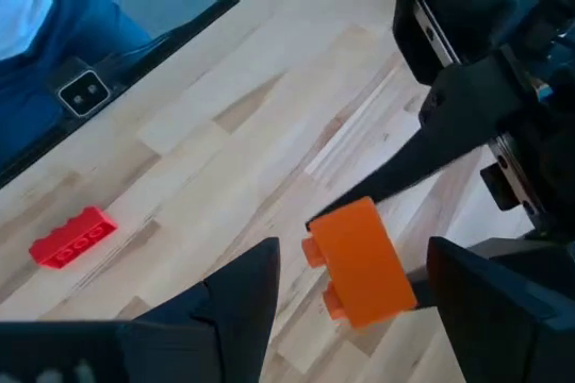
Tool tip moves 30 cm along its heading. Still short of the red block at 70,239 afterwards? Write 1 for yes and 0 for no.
0
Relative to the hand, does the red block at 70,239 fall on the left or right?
The answer is left.
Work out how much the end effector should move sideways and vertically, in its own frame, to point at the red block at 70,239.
It's 24.4 cm to the left and 9.5 cm down in the gripper's frame.
